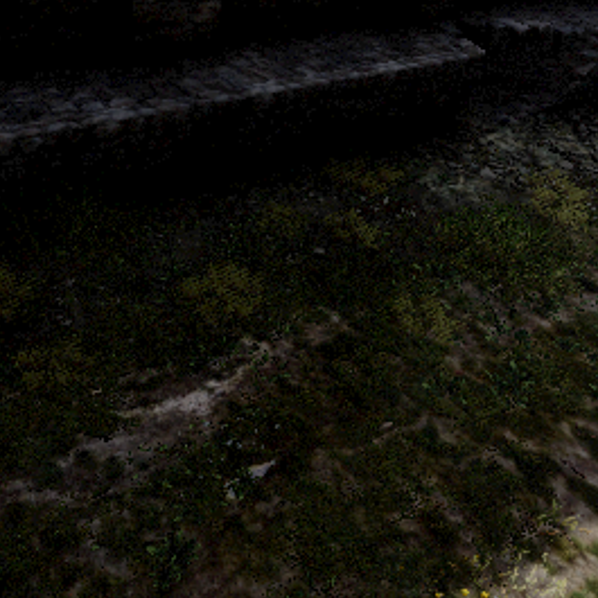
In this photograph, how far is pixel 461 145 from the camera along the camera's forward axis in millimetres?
10514

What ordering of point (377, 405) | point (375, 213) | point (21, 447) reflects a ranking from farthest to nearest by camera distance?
point (375, 213) > point (377, 405) > point (21, 447)

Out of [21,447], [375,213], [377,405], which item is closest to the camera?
[21,447]

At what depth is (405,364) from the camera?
21.8 feet

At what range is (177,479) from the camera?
17.4 feet

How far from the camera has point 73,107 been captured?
7653 millimetres

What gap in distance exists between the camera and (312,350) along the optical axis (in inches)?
257

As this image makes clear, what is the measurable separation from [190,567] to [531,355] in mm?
3712

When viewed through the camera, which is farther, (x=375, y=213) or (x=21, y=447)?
(x=375, y=213)

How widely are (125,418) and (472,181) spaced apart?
5.98m

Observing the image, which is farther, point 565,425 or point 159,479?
point 565,425

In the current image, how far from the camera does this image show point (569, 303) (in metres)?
7.81

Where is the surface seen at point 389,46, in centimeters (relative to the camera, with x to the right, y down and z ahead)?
(133, -380, 1046)

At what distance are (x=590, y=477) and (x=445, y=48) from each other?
6784 mm

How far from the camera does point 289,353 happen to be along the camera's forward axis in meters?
6.45

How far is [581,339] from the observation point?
7.32m

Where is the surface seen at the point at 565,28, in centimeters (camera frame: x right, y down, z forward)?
(442, -459, 1199)

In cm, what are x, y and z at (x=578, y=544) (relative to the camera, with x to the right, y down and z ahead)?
(181, 154, 558)

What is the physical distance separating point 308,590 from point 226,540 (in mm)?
569

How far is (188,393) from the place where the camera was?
19.3 ft

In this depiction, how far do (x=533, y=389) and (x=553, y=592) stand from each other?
1.86 m

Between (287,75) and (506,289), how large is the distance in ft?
12.4

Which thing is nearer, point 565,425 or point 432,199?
point 565,425
